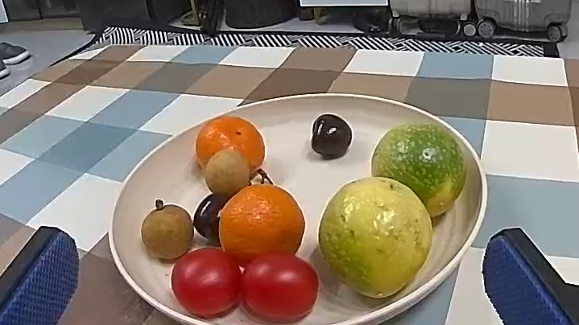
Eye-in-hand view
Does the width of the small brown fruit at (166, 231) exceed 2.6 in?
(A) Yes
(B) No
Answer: (B) No
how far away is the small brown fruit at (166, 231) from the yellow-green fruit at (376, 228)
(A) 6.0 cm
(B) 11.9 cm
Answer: (B) 11.9 cm
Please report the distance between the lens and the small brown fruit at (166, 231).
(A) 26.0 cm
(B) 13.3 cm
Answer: (A) 26.0 cm
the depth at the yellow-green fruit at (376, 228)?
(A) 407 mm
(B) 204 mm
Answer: (B) 204 mm
